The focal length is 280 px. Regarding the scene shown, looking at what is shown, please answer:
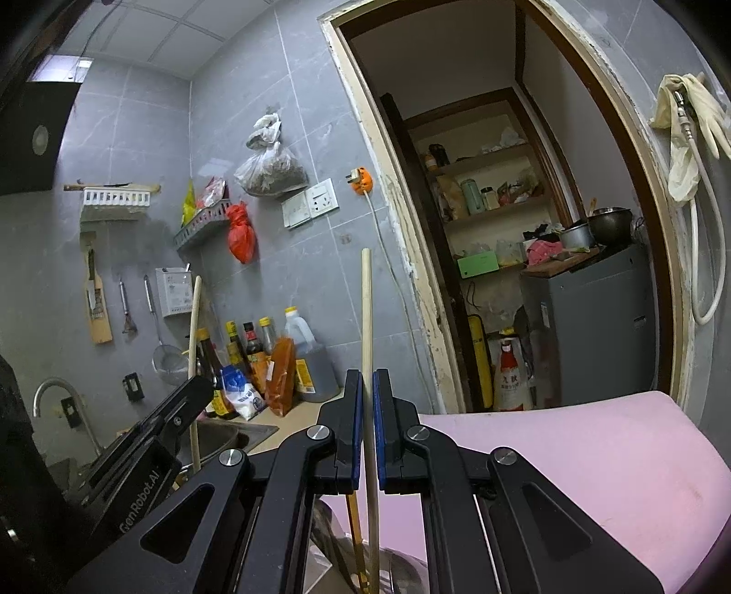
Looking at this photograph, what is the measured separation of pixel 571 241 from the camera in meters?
0.977

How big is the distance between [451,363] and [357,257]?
13.72 inches

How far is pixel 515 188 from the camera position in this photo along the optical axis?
62.11 inches

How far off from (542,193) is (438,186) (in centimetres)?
73.5

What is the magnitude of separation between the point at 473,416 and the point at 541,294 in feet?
2.481

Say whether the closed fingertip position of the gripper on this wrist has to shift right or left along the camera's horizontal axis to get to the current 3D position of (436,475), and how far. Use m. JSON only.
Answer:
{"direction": "right", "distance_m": 0.018}

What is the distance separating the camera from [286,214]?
74.1 cm

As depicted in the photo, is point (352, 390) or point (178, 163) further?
point (178, 163)

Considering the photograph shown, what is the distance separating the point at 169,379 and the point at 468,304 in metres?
1.765

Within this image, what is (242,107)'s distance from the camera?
775 mm

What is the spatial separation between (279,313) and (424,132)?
1734 mm

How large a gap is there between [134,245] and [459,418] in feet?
3.403

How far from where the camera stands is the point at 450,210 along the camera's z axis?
1743 mm

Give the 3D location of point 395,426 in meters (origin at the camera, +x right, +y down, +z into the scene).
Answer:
(0.010, 0.038, 0.083)

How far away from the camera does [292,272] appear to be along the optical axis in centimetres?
77.1

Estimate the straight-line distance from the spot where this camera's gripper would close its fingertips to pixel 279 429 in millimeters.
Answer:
532

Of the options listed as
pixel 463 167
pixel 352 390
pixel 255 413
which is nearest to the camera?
pixel 352 390

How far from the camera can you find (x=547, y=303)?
85.8cm

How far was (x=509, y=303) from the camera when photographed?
5.559 ft

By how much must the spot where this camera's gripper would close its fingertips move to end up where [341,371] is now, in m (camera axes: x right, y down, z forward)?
(-0.058, 0.145, 0.624)

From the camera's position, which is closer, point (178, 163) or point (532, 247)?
point (178, 163)

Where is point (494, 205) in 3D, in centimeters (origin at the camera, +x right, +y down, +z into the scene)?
(87.5, -66.5, 164.8)

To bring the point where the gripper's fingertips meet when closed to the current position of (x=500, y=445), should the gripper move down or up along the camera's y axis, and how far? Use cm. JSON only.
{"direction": "down", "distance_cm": 14.9}

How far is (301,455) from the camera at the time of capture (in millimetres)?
68

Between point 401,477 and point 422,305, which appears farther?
point 422,305

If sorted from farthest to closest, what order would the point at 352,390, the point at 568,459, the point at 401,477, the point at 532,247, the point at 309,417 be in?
the point at 532,247 > the point at 309,417 > the point at 568,459 > the point at 352,390 > the point at 401,477

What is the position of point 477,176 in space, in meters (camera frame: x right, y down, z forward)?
(0.799, -0.895, 1.696)
